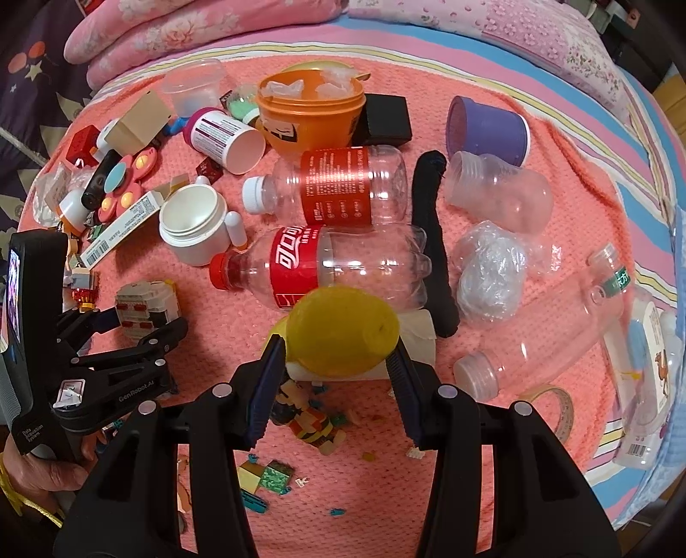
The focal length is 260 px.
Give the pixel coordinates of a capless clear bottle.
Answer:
(545,339)

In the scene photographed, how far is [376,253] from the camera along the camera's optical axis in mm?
171

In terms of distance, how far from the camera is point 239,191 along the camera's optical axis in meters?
0.245

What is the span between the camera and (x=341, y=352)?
0.097 m

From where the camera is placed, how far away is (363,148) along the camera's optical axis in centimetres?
17.2

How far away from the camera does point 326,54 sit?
0.293 meters

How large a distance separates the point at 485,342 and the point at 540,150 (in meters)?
0.268

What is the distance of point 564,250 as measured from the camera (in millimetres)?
211

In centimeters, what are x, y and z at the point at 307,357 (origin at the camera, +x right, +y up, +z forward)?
(-1.2, -3.2, 10.0)

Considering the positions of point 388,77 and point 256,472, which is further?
point 388,77

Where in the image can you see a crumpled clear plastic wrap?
[489, 275]

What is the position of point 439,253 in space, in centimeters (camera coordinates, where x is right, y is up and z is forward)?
(8.2, 1.9, 20.5)

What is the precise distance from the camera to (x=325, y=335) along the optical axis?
0.099 meters

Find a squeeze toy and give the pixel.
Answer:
(341,331)

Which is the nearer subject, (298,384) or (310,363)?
(310,363)

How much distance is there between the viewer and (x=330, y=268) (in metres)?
0.165

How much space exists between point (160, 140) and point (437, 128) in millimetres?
367

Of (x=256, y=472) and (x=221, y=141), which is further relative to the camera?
(x=221, y=141)

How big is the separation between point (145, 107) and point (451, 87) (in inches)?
15.94

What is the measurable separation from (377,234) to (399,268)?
1.13 inches
